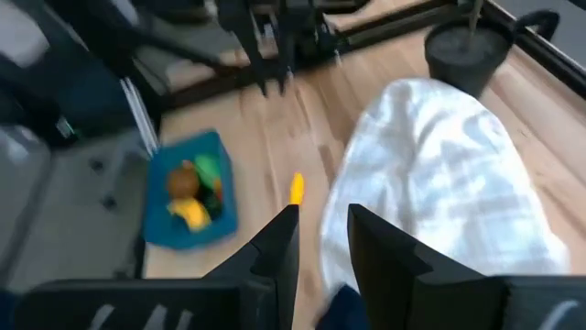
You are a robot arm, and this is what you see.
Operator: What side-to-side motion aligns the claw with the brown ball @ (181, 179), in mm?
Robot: 194 mm left.
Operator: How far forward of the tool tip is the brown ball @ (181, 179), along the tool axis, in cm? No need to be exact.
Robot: ~33 cm.
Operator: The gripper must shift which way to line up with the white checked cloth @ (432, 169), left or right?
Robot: Right.
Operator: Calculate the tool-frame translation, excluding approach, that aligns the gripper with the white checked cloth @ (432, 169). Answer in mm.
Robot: 179 mm right and 97 mm down.
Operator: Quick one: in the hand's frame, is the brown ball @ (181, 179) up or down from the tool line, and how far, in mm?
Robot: 128 mm down.
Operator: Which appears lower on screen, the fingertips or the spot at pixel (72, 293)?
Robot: The spot at pixel (72, 293).
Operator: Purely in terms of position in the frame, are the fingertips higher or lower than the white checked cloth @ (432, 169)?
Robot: Lower.
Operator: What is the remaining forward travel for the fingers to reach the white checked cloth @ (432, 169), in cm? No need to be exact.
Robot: ~30 cm.
